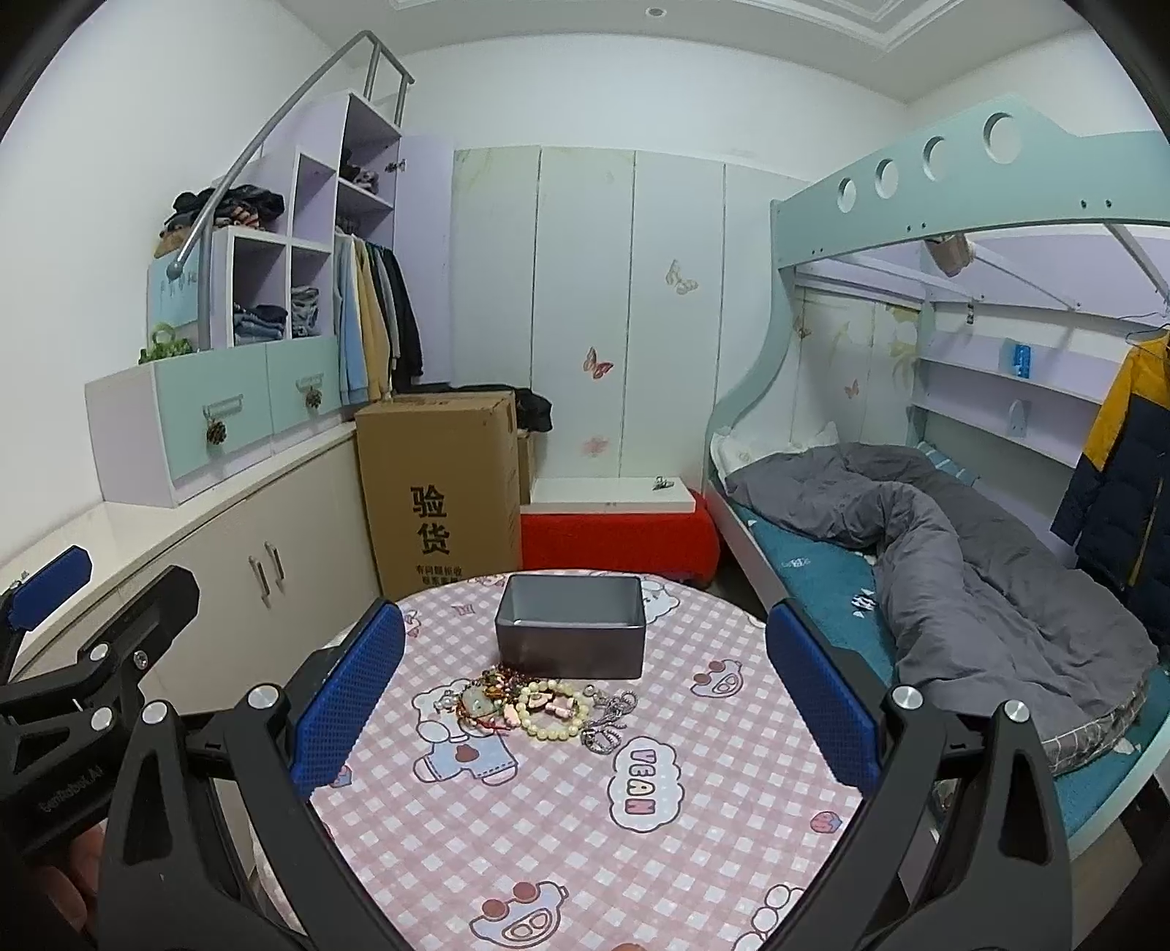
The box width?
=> Around 14.2 centimeters, I'd say.
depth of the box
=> Somewhere near 40.4 centimeters.
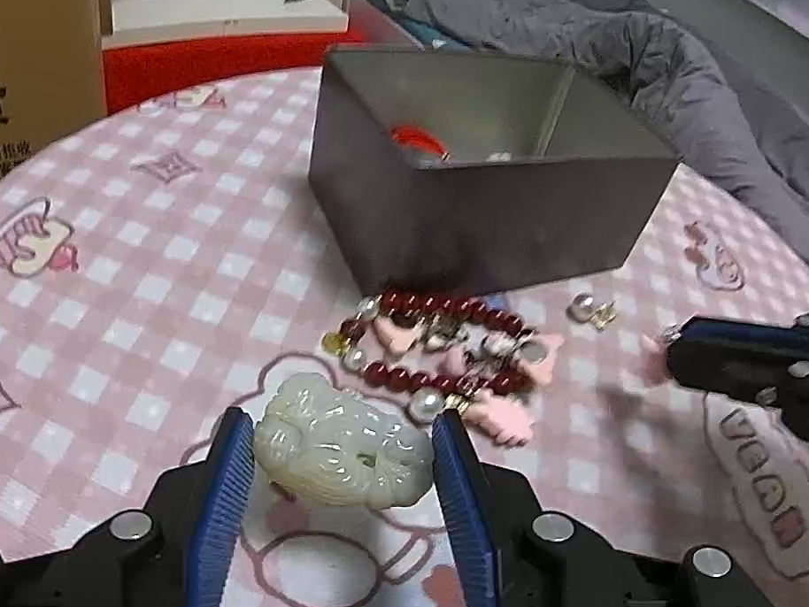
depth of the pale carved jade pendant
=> Somewhere near 11.8 centimeters.
